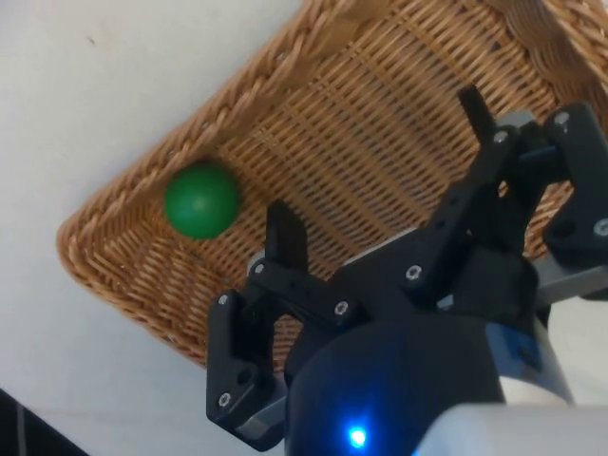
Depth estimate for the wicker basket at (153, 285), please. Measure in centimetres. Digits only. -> 36.9
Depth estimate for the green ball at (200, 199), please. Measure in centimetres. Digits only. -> 31.4
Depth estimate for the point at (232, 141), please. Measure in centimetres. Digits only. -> 32.9
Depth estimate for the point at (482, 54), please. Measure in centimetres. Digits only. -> 29.0
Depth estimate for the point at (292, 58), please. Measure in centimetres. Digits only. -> 24.7
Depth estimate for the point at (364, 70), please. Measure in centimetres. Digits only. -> 29.9
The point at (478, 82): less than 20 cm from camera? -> Nope
